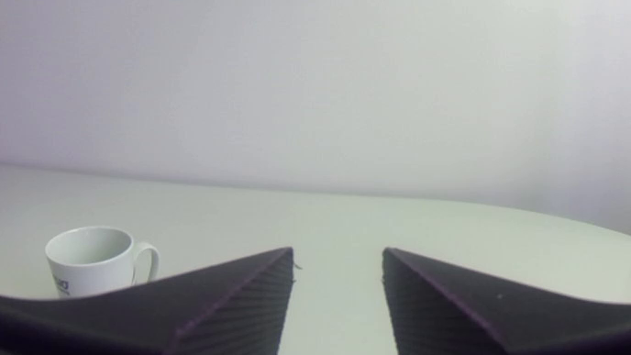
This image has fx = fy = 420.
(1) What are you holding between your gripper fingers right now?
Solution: Nothing; the gap between my fingers is empty.
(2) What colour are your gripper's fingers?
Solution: They are dark, close to black.
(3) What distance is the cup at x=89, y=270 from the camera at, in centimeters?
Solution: 28.6
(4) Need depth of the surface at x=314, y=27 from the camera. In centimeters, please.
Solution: 73.9
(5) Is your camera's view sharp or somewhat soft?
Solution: The view is somewhat soft and hazy, with little fine detail.
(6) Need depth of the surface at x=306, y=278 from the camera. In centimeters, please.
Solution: 48.8
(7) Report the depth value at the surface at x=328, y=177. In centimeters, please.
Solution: 81.2
